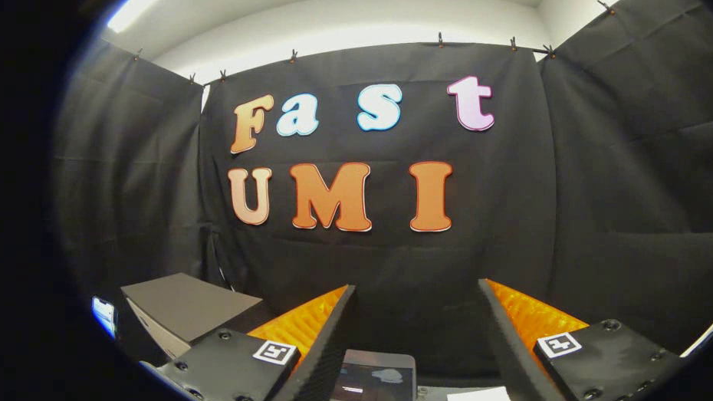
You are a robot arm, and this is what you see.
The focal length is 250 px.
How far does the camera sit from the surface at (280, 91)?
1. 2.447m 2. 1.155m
2. 1.155m
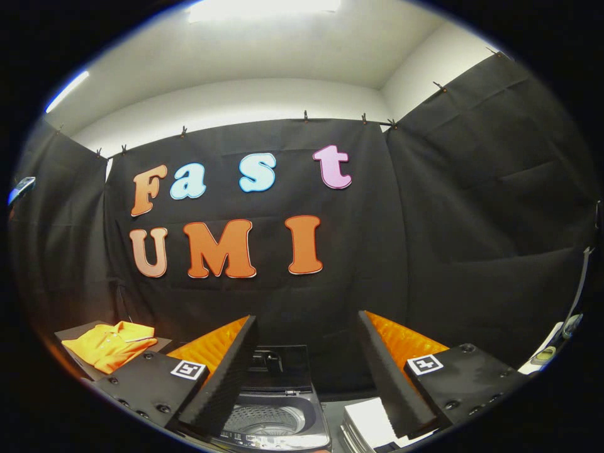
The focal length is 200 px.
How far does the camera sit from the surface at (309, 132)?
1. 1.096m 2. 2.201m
1. 1.096m
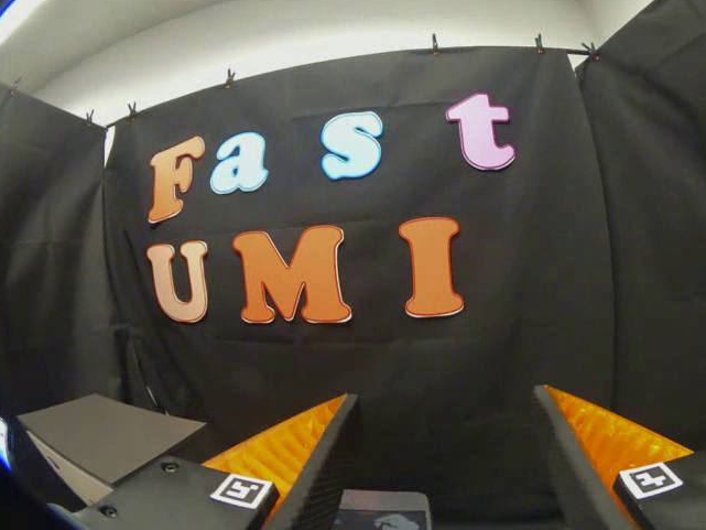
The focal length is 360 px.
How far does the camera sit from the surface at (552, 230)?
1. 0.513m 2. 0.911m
2. 0.911m
